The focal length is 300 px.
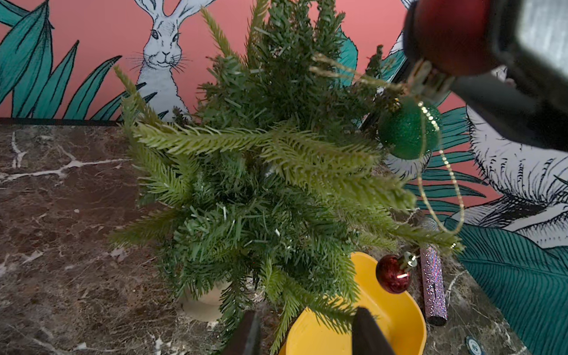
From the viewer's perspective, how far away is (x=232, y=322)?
0.315m

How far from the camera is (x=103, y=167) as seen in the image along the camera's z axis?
0.508 m

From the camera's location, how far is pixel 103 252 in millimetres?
430

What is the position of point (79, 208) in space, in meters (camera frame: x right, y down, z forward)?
(-0.289, 0.040, 0.453)

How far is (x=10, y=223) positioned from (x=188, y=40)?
0.374 metres

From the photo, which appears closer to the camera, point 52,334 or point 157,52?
point 52,334

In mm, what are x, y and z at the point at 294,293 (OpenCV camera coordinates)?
(9, 86, 248)

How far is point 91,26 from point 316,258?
1.644 feet

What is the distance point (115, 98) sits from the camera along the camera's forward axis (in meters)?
0.586

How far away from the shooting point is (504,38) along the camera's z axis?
5.5 centimetres

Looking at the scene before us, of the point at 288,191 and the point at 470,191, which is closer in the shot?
the point at 288,191

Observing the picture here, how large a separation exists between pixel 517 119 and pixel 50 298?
47.2 centimetres

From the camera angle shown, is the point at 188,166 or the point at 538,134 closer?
the point at 538,134

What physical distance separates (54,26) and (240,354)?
1.877ft

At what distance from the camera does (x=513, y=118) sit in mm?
104

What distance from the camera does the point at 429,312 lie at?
21.89 inches

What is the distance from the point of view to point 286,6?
187mm

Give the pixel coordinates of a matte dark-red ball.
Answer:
(457, 11)
